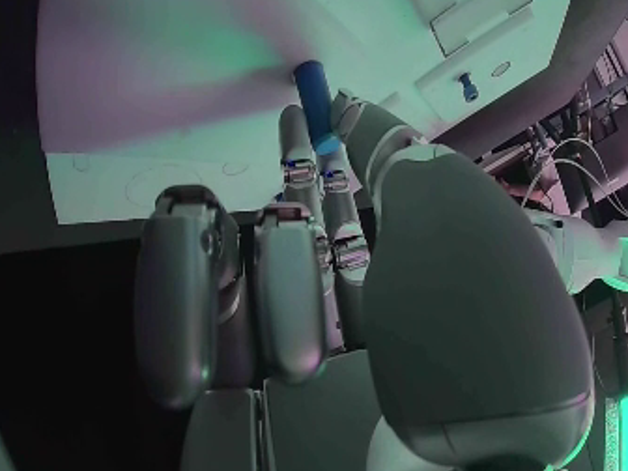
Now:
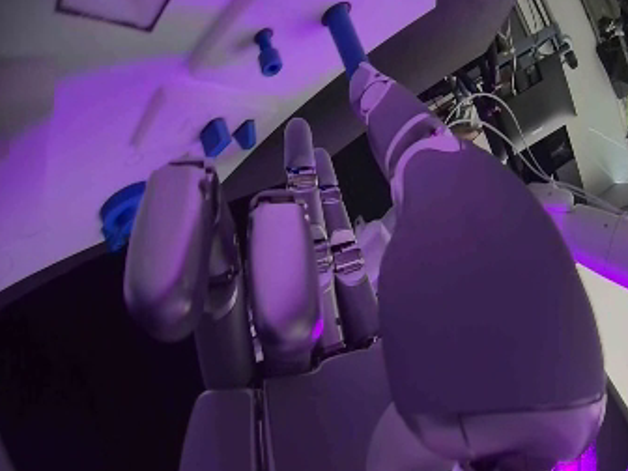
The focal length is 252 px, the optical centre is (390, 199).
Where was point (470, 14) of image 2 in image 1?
[565, 71]
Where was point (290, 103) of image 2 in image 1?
[440, 130]
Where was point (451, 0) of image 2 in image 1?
[556, 62]
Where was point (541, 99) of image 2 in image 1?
[617, 150]
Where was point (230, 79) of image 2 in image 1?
[430, 100]
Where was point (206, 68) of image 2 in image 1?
[425, 88]
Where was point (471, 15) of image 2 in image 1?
[566, 73]
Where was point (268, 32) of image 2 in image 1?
[469, 75]
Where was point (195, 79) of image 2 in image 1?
[413, 93]
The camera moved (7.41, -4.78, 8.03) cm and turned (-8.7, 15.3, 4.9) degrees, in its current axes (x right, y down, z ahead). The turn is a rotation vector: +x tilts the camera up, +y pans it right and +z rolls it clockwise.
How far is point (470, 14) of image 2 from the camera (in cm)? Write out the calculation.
In image 1: (565, 71)
Lens distortion: too large to triangulate
Estimated depth ≈ 30.3 cm
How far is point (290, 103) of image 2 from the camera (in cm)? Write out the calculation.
In image 1: (440, 130)
Lens distortion: too large to triangulate
Estimated depth ≈ 24.1 cm
